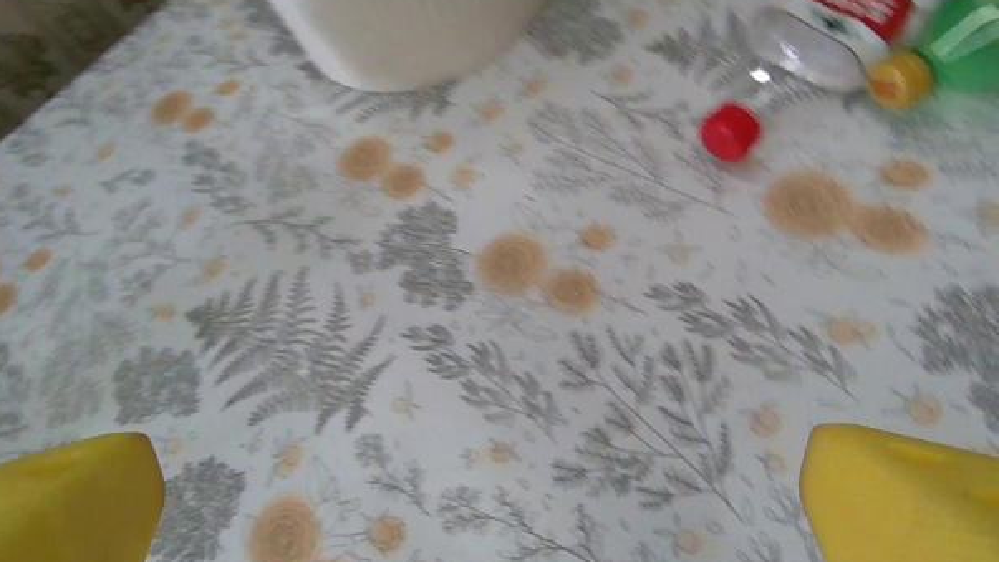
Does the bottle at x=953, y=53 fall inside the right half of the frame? Yes
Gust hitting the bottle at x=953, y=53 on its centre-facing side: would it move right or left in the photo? Right
